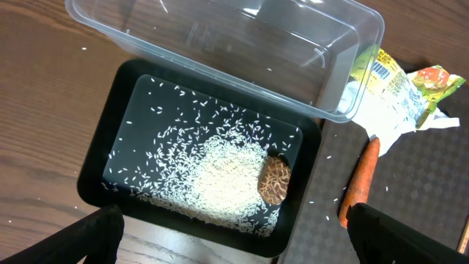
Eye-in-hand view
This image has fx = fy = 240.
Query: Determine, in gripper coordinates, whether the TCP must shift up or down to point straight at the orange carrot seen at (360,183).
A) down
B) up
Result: A
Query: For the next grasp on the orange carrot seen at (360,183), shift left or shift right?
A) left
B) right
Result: B
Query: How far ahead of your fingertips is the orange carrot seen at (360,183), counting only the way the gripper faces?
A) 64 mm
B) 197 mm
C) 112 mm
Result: B
